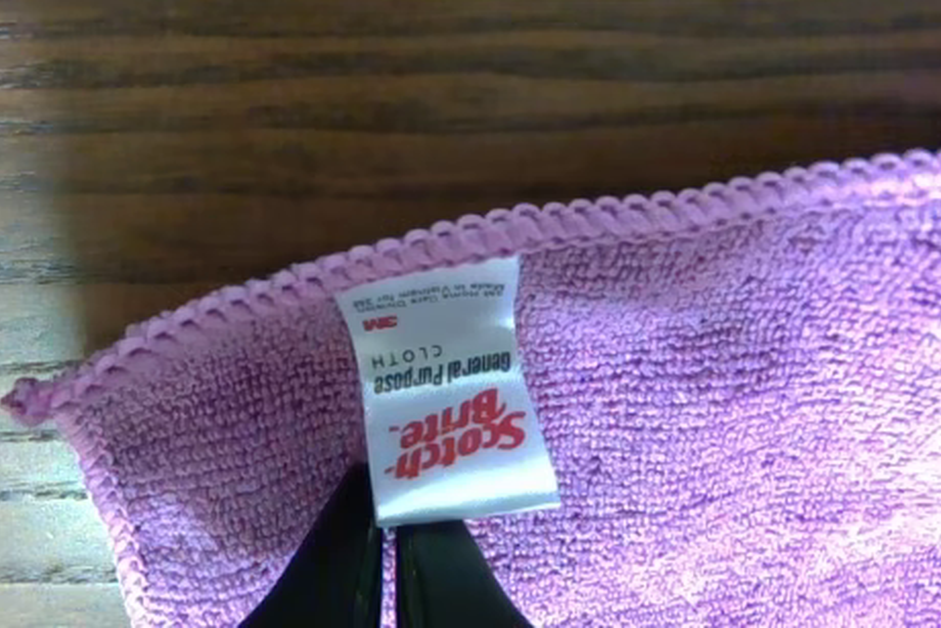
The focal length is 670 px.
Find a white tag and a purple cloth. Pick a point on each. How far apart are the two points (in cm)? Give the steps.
White tag: at (455, 442), depth ≈ 7.9 cm
Purple cloth: at (778, 320), depth ≈ 9.0 cm
Gap in the image plane ≈ 4.7 cm
Depth gap = 9.0 - 7.9 = 1.1 cm
Total distance = √(gap in the image plane² + depth gap²) = √(4.7² + 1.1²) = 4.8 cm
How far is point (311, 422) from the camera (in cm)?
8.6
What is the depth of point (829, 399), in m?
0.10
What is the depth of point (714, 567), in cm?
10.4
